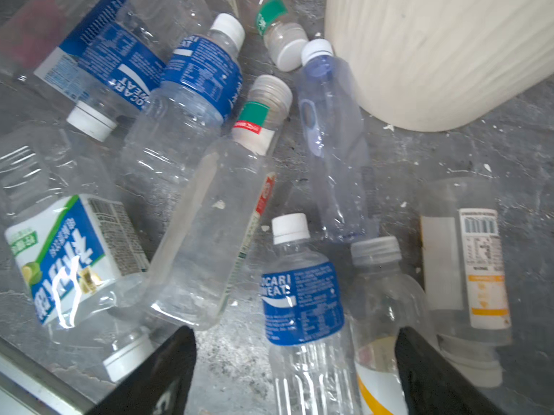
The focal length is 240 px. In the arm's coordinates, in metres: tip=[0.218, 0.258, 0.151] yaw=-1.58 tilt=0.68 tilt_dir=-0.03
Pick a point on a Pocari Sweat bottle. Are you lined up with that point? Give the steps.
Pocari Sweat bottle: pixel (301, 304)
Spot straight below the gripper: (292, 300)
Offset right in the image ≈ 0.006 m
Offset up in the image ≈ -0.002 m
Image right, in the arm's axes = (cos(yaw), sin(yaw)) = (cos(-1.58), sin(-1.58)) = (-0.009, -1.000)
Image up, in the arm's axes = (-sin(yaw), cos(yaw)) = (1.000, -0.009)
Move = offset right · image right + offset up · image up = 0.006 · (-0.009, -1.000) + (-0.002) · (1.000, -0.009) = (-0.002, -0.006) m
Target = tip + move = (0.218, 0.258) + (-0.002, -0.006) = (0.216, 0.252) m
Length of the move = √((-0.002)² + (-0.006)²) = 0.006 m
Lined up (within 0.02 m)? 0.006 < 0.02, so yes
